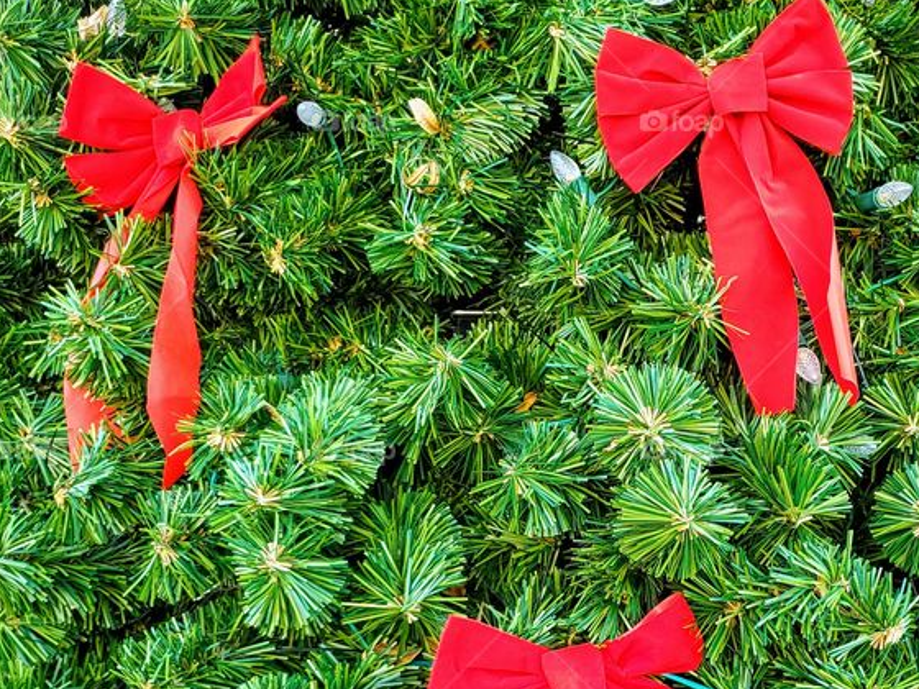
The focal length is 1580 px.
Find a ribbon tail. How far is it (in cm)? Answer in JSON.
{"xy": [176, 340], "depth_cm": 94.8}
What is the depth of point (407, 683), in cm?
93.0
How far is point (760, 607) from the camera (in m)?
0.910
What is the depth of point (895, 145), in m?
0.969
